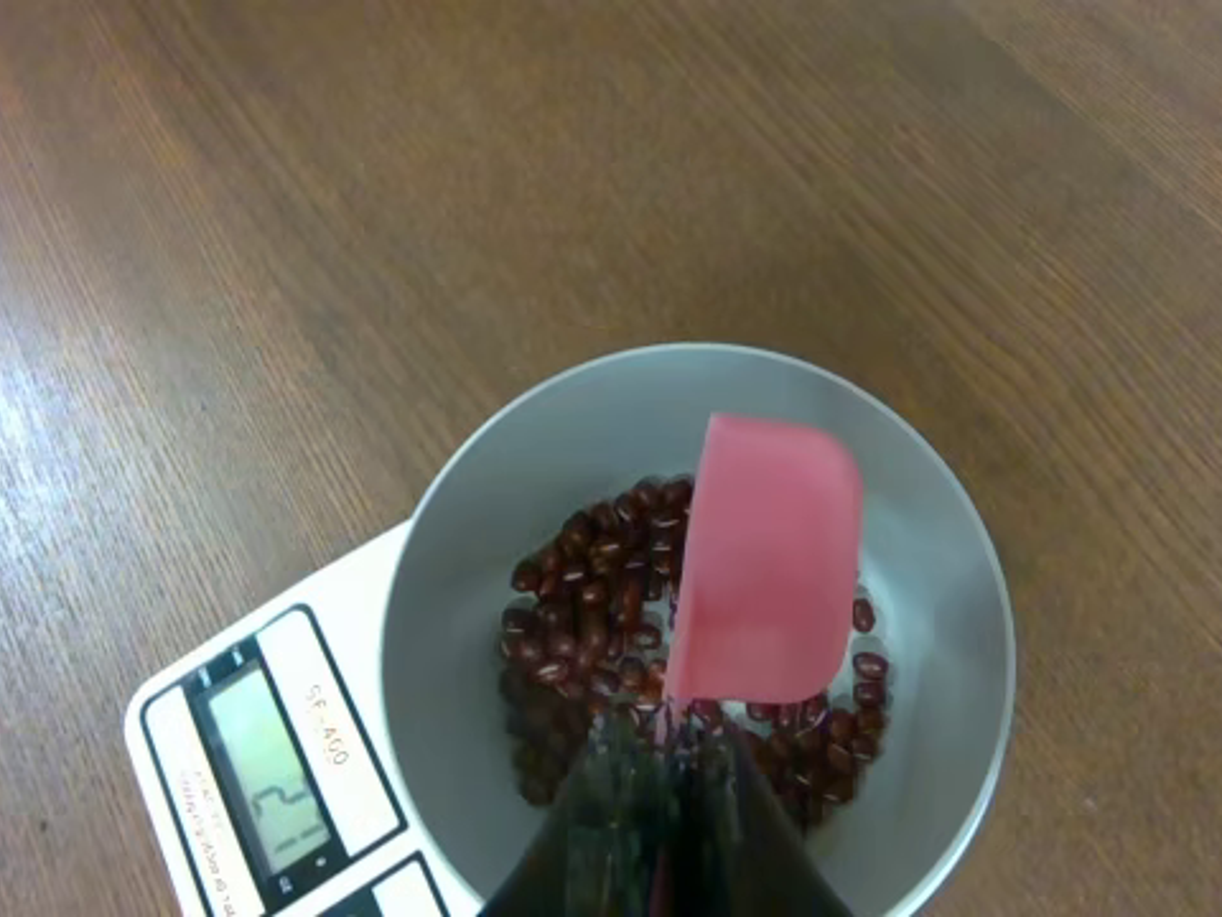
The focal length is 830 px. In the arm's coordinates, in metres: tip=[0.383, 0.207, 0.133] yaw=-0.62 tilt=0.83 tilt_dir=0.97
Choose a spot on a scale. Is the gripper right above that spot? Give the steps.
Scale: pixel (286, 824)
Where the gripper would land: (695, 787)
Offset right in the picture ≈ -0.105 m
Offset up in the picture ≈ -0.010 m
Picture right, in the arm's axes = (cos(yaw), sin(yaw)) = (cos(-0.62), sin(-0.62)) = (0.814, -0.581)
Picture up, in the arm's axes = (-sin(yaw), cos(yaw)) = (0.581, 0.814)
Move = offset right * picture right + offset up * picture up = -0.105 * (0.814, -0.581) + (-0.010) * (0.581, 0.814) = (-0.091, 0.053) m
Goal = tip + move = (0.383, 0.207) + (-0.091, 0.053) = (0.292, 0.260) m
Length of the move = sqrt((-0.091)^2 + 0.053^2) = 0.105 m
Lined up (within 0.02 m)? 0.105 >= 0.02, so no
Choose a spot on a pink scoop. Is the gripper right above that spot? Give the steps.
Pink scoop: pixel (754, 666)
Where the gripper would land: (695, 787)
Offset right in the picture ≈ 0.009 m
Offset up in the picture ≈ 0.011 m
Picture right, in the arm's axes = (cos(yaw), sin(yaw)) = (cos(-0.62), sin(-0.62)) = (0.814, -0.581)
Picture up, in the arm's axes = (-sin(yaw), cos(yaw)) = (0.581, 0.814)
Move = offset right * picture right + offset up * picture up = 0.009 * (0.814, -0.581) + 0.011 * (0.581, 0.814) = (0.014, 0.004) m
Goal = tip + move = (0.383, 0.207) + (0.014, 0.004) = (0.397, 0.211) m
Length of the move = sqrt(0.014^2 + 0.004^2) = 0.015 m
Lined up (within 0.02 m)? 0.015 < 0.02, so yes
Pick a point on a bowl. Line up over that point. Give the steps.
Bowl: pixel (602, 429)
Where the gripper would land: (695, 787)
Offset right in the picture ≈ -0.021 m
Offset up in the picture ≈ 0.076 m
Picture right, in the arm's axes = (cos(yaw), sin(yaw)) = (cos(-0.62), sin(-0.62)) = (0.814, -0.581)
Picture up, in the arm's axes = (-sin(yaw), cos(yaw)) = (0.581, 0.814)
Move = offset right * picture right + offset up * picture up = -0.021 * (0.814, -0.581) + 0.076 * (0.581, 0.814) = (0.027, 0.074) m
Goal = tip + move = (0.383, 0.207) + (0.027, 0.074) = (0.410, 0.281) m
Length of the move = sqrt(0.027^2 + 0.074^2) = 0.079 m
Lined up before the move (within 0.02 m)? 0.079 >= 0.02, so no
